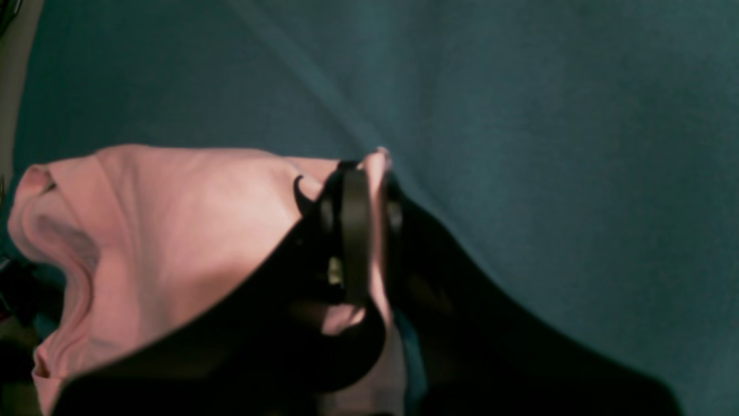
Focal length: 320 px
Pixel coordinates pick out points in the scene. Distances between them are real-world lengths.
Any idea how far pixel (601,89) is from pixel (453,106)? Answer: approx. 48 mm
Which object has the greater depth, pixel (453,106) or pixel (653,111)? Answer: pixel (453,106)
For this image, determine the depth of pixel (601,89). Answer: approx. 101 mm
what is distance of pixel (403,25) to the camera Answer: approx. 140 mm
